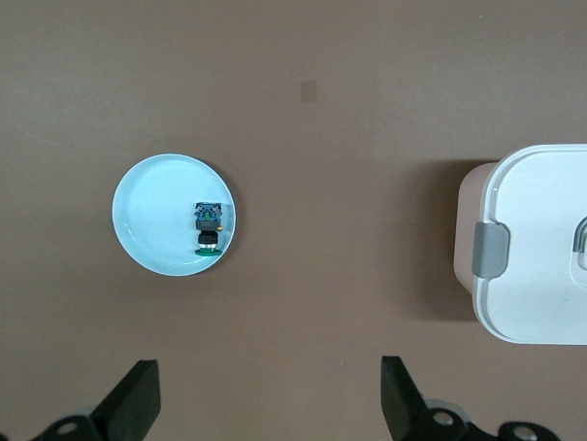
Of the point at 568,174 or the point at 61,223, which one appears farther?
the point at 61,223

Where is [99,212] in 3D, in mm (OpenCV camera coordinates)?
(-300, -13, 580)

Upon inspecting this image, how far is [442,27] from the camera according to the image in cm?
52.9

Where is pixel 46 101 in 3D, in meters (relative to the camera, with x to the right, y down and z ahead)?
(-0.366, -0.176, 0.555)

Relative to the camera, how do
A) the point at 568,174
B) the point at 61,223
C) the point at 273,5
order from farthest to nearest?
1. the point at 61,223
2. the point at 273,5
3. the point at 568,174

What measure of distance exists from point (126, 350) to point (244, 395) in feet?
0.683

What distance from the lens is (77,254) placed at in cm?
59.2

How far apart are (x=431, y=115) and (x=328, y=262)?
268mm

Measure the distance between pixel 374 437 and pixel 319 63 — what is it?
2.008 feet

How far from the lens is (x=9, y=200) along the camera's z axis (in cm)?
58.0

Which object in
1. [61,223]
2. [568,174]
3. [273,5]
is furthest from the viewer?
[61,223]

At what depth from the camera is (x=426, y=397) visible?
62.2 cm

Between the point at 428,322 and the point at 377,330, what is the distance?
0.269 feet

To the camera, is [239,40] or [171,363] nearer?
[239,40]

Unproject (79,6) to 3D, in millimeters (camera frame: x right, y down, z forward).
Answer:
(-305, -304, 533)

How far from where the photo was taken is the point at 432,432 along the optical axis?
9.7 centimetres

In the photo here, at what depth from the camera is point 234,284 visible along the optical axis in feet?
1.953

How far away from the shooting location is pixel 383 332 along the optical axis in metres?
0.605

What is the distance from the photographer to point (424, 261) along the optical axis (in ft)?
1.918

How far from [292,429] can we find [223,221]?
37.5 cm

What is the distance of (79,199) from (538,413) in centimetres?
82.4

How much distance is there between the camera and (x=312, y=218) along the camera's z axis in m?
0.576

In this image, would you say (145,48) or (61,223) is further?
(61,223)
